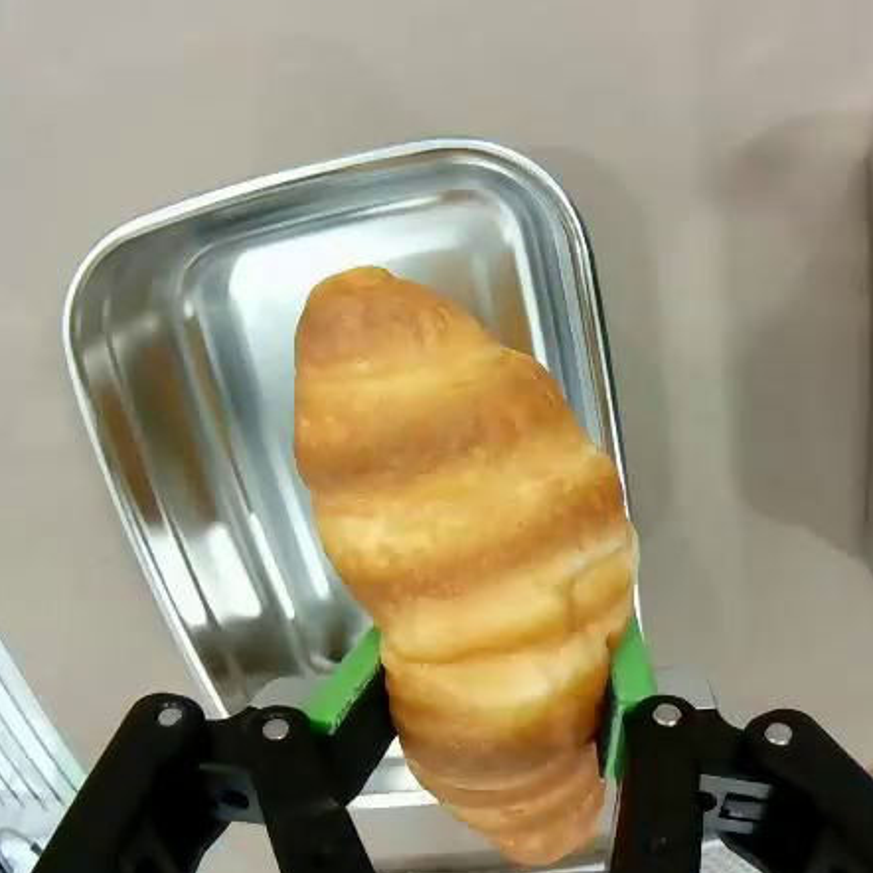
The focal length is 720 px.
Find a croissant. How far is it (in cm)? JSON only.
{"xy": [457, 530], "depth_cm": 10.5}
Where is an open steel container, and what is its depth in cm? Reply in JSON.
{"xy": [164, 401], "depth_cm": 19.3}
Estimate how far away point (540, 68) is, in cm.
18.5
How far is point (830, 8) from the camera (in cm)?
17.8
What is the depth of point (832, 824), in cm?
7.7
